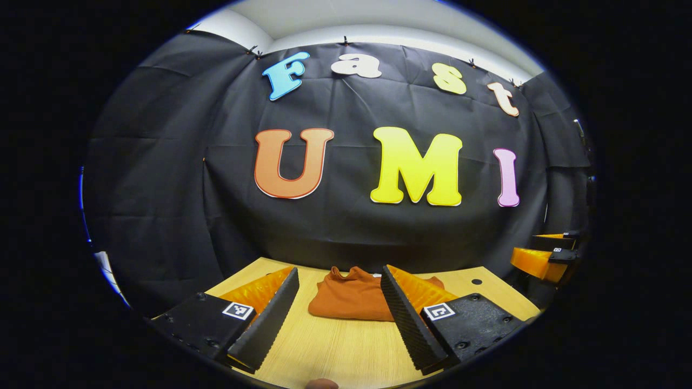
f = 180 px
Prompt: Depth check: is the spot at (338, 313) in front of the spot at (354, 166) from the camera's point of view?
a: Yes
b: No
Response: a

Prompt: What distance is the spot at (322, 267) from the camera at?
a: 1379 millimetres
b: 962 millimetres
c: 671 millimetres
Response: c

Prompt: I want to know how far the spot at (304, 268) is from the camera.
a: 668 millimetres
b: 1223 millimetres
c: 199 millimetres
d: 364 millimetres
Response: a

Prompt: From this vantage point, how far off is the spot at (247, 233)?
a: 1080 millimetres
b: 683 millimetres
Response: b

Prompt: What's the range from the camera to the spot at (263, 95)?
a: 683 millimetres
b: 1339 millimetres
Response: a

